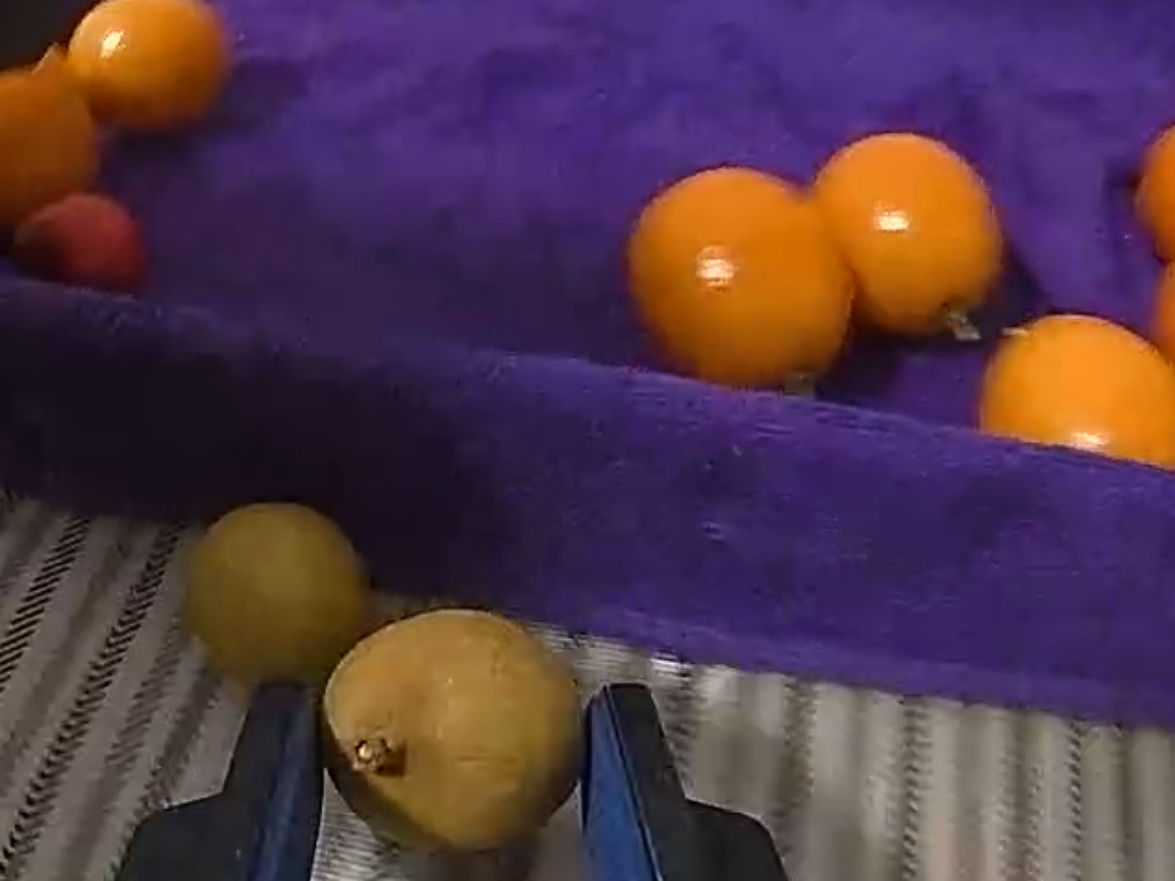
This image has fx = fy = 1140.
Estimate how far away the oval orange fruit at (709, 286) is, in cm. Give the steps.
Physical size ≈ 3.1 cm
Edges: (634, 303), (840, 257)
Apparent size = sqrt((840 - 634)^2 + (303 - 257)^2) = 211 px
Distance = focal length * physical size / apparent size = 1140 * 3.1 / 211 = 16.7 cm
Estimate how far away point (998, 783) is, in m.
0.13
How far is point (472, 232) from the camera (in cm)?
20.6
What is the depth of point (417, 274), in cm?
19.9
